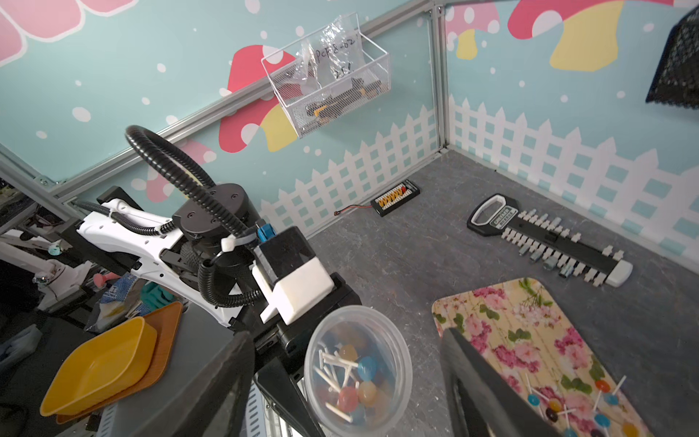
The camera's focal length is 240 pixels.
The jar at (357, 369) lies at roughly 13.2 cm from the camera.
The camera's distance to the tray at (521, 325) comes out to 44.9 cm.
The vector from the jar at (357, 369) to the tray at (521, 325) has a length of 46.5 cm.
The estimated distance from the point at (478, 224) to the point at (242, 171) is 64.2 cm.
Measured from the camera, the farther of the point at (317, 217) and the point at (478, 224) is the point at (317, 217).
